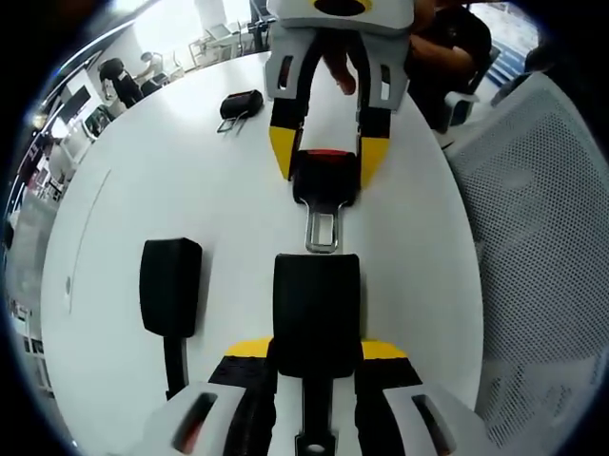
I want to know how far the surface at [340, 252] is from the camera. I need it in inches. about 5.7 inches
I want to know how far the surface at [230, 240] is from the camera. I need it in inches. about 5.9 inches
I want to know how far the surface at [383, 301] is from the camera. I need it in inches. about 5.1 inches
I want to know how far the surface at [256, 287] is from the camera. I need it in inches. about 5.4 inches
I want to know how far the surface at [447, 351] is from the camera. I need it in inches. about 4.4 inches
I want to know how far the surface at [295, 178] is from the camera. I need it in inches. about 6.0 inches
